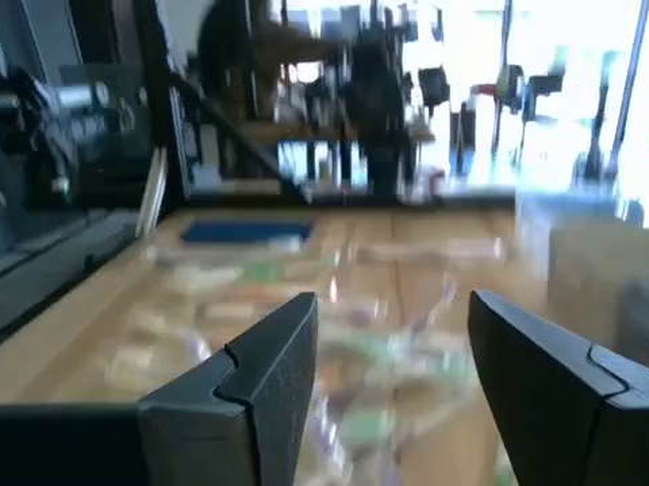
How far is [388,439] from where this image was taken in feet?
0.955

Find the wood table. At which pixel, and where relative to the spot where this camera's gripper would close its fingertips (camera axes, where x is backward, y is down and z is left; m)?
(53, 353), offset (-0.308, 0.082, 0.263)

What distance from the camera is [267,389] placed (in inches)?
2.53

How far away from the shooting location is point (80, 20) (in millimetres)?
3128

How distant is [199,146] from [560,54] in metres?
2.969

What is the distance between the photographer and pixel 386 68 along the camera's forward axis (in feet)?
1.969

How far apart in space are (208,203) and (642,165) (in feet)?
11.819

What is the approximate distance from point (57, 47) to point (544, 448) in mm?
3690

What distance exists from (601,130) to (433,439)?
3.582 m

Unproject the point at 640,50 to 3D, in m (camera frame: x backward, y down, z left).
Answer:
(-2.841, -1.345, -2.201)

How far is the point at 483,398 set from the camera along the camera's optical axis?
1.074ft

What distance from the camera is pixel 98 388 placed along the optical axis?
367 millimetres

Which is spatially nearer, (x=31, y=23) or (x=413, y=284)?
(x=413, y=284)

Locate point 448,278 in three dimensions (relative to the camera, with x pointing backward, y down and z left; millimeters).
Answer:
(-518, 43, -149)

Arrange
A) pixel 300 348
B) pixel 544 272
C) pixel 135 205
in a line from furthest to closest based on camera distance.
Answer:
pixel 135 205, pixel 544 272, pixel 300 348

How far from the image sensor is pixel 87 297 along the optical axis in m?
0.513

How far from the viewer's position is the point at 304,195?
77.7cm

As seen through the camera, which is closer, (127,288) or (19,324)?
(19,324)
